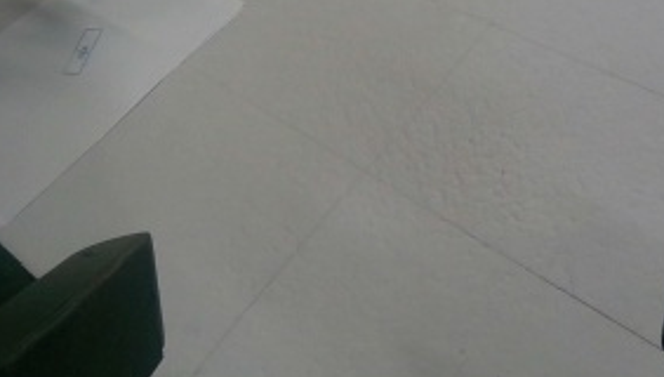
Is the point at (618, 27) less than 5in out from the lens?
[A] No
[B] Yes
[A]
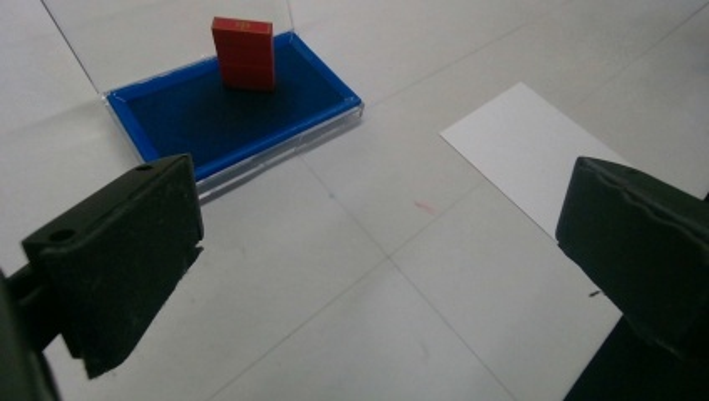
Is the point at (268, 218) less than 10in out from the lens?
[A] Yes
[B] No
[A]
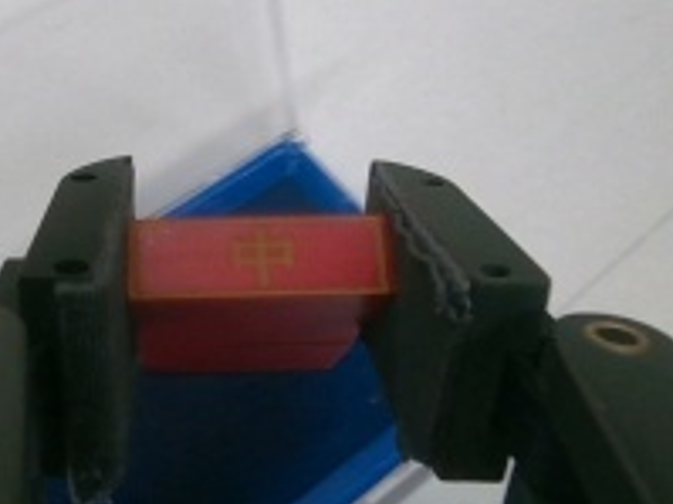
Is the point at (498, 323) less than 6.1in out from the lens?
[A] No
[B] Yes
[B]
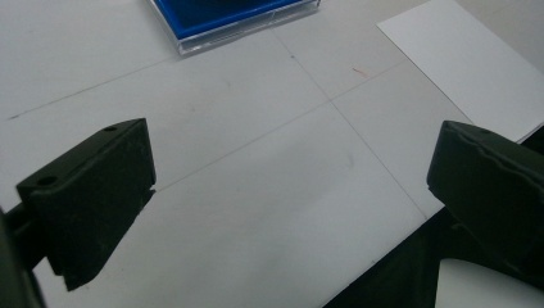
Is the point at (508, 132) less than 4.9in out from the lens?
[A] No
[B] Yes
[A]
